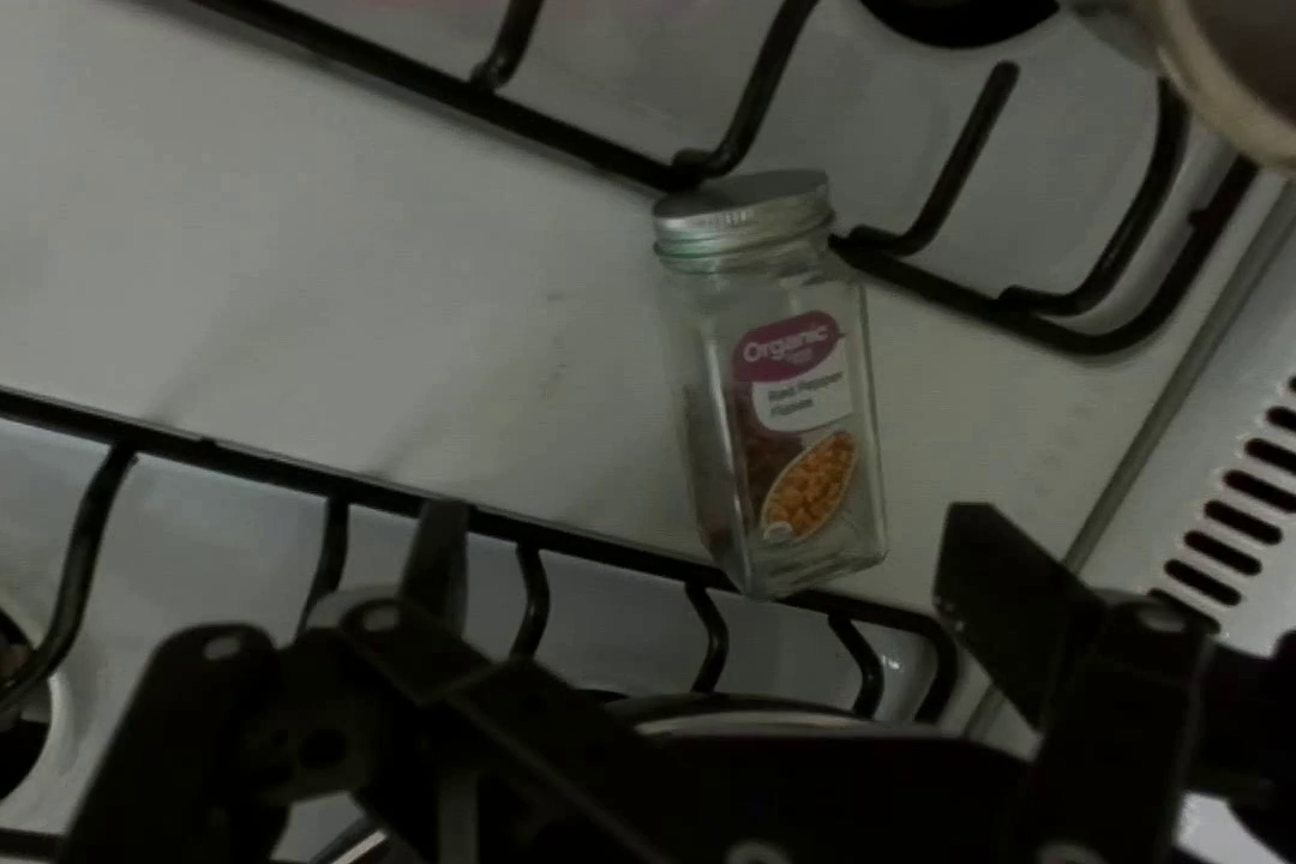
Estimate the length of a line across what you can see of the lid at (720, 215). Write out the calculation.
Physical size: about 4.0 cm
Opposite edges: (655, 228), (829, 194)
Apparent size = sqrt((829 - 655)^2 + (228 - 194)^2) = 177 px
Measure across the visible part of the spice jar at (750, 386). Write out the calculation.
Physical size: about 4.7 cm
Opposite edges: (679, 395), (870, 373)
Apparent size = sqrt((870 - 679)^2 + (395 - 373)^2) = 192 px
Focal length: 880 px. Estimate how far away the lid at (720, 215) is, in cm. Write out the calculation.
Distance = focal length * physical size / apparent size = 880 * 4.0 / 177 = 19.9 cm
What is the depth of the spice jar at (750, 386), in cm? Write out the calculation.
Distance = focal length * physical size / apparent size = 880 * 4.7 / 192 = 21.5 cm
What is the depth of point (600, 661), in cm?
30.9
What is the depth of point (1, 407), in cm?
22.4
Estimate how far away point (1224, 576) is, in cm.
26.8
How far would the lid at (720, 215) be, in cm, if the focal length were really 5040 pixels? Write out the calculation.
Distance = focal length * physical size / apparent size = 5040 * 4.0 / 177 = 113.9 cm
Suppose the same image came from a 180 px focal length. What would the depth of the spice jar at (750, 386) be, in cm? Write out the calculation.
Distance = focal length * physical size / apparent size = 180 * 4.7 / 192 = 4.4 cm
